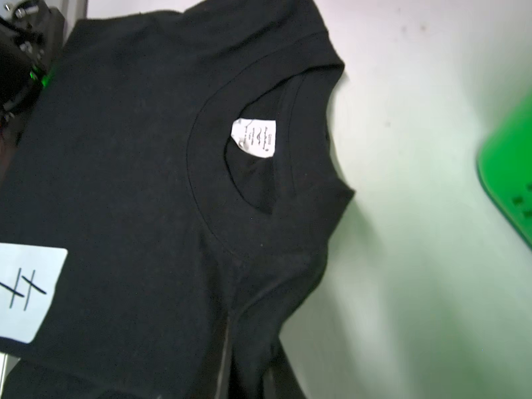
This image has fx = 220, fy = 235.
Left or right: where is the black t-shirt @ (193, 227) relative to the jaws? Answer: Hmm, left.
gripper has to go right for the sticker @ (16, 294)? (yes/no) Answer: no
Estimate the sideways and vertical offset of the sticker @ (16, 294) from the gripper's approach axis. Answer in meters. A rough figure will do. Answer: The gripper should go 0.14 m left and 0.02 m down.
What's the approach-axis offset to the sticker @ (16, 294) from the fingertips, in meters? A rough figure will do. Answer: Roughly 0.03 m ahead of the tips.
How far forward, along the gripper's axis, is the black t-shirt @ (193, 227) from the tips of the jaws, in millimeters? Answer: 53 mm in the pointing direction.
